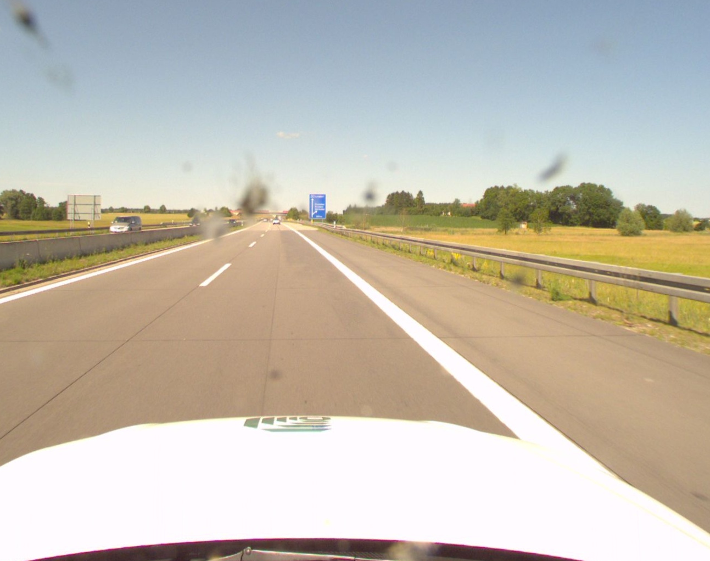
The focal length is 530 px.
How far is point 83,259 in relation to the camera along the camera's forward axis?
711 inches

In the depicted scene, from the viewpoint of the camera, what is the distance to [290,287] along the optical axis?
38.7 feet

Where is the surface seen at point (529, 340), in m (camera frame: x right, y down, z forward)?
(2.05, 0.68, 6.96)

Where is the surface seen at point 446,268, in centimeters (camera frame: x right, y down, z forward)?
(259, -41, 1645)

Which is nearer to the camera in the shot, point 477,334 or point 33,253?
point 477,334

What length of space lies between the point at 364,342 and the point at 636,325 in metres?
4.01

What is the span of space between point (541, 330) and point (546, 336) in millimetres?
303

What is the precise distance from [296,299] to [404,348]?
13.5 ft

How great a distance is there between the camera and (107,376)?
199 inches

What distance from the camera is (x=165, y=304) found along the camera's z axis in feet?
30.9

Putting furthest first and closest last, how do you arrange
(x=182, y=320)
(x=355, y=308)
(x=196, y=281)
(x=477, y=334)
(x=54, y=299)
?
(x=196, y=281), (x=54, y=299), (x=355, y=308), (x=182, y=320), (x=477, y=334)

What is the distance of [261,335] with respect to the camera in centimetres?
692

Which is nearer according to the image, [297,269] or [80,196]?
[297,269]

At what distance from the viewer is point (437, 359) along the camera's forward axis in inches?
236

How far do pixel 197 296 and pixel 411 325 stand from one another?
4.55m

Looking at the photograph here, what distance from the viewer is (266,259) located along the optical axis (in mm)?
19817

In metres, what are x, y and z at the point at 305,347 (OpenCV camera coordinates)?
(-0.62, 0.76, 6.36)

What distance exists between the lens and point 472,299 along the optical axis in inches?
401

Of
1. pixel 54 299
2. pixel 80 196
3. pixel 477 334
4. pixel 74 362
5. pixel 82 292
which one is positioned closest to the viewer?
pixel 74 362

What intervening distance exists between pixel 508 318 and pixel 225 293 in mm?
5463

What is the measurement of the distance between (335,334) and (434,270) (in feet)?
29.2

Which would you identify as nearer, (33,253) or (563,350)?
(563,350)

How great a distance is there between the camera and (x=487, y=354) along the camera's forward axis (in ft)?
20.6
